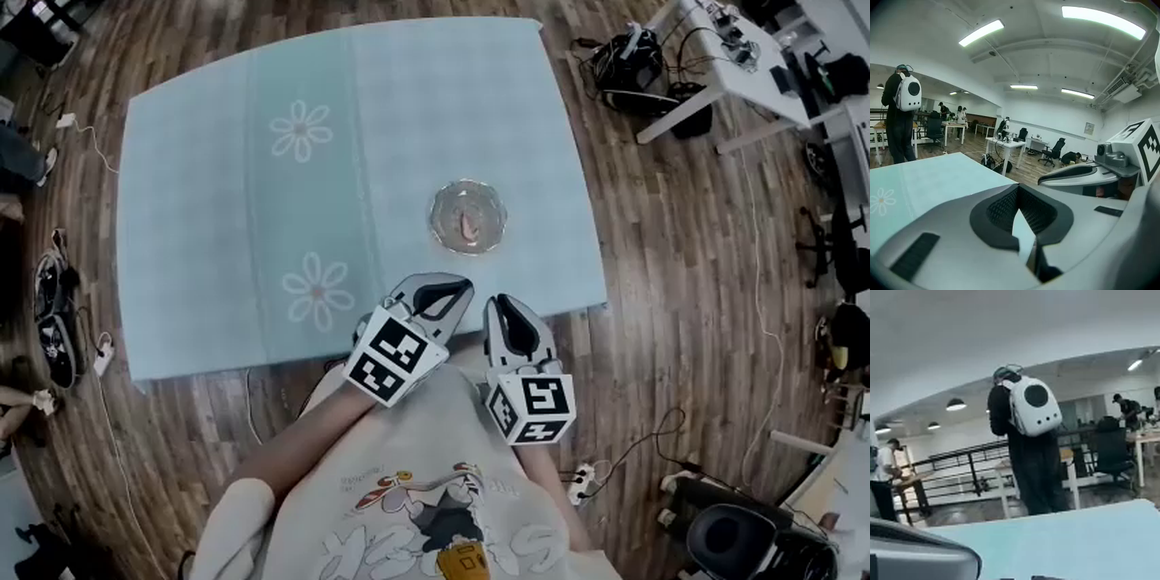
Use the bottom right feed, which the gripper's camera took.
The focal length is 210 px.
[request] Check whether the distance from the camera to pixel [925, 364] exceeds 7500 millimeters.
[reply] No.
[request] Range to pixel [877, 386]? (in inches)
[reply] 138.7
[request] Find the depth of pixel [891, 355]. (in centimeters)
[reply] 338.8
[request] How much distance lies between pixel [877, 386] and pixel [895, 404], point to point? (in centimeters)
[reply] 52.7
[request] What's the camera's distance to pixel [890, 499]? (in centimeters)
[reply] 280.2
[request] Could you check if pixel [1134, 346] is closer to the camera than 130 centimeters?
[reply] No.
